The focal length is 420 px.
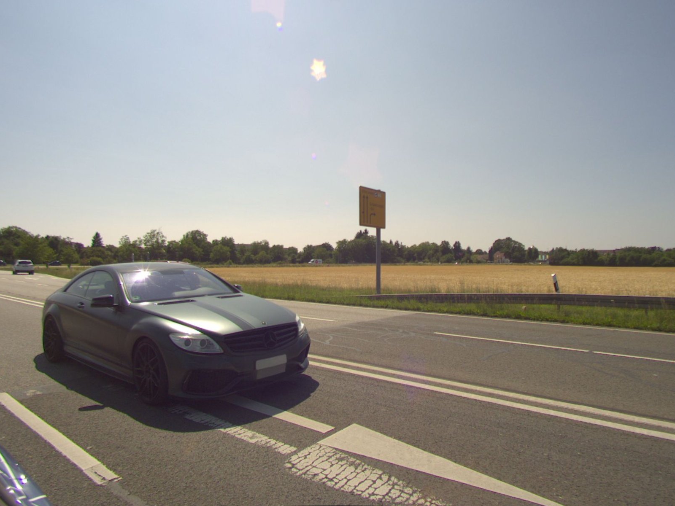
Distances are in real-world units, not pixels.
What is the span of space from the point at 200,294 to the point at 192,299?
655 millimetres

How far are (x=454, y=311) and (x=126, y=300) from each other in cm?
929

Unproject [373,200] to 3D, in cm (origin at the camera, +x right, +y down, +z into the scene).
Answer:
(172, -248, 2028)

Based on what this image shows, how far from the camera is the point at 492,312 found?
1219 centimetres

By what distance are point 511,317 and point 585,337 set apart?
325cm

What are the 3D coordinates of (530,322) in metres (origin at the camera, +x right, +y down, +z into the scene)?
(5.05, 1.77, 11.02)

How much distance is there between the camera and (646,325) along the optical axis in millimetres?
9866

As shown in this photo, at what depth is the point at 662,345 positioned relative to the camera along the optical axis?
763 centimetres

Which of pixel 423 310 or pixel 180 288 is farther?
pixel 423 310

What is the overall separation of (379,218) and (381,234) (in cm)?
80

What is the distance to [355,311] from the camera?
1363cm

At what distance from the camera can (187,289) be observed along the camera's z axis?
264 inches

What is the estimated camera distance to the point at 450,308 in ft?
43.3

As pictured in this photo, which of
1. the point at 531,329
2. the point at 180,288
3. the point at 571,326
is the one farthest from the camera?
the point at 571,326

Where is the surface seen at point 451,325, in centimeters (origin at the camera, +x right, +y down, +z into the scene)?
(276, 171, 1021)

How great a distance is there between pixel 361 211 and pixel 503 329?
10.9 m

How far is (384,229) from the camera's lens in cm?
2086

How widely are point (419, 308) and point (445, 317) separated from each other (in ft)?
5.01

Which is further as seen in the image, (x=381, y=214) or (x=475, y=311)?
(x=381, y=214)

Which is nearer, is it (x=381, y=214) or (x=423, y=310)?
(x=423, y=310)

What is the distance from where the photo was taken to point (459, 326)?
10.1 m

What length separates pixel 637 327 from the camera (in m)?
9.93

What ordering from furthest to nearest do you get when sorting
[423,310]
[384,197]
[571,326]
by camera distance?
1. [384,197]
2. [423,310]
3. [571,326]
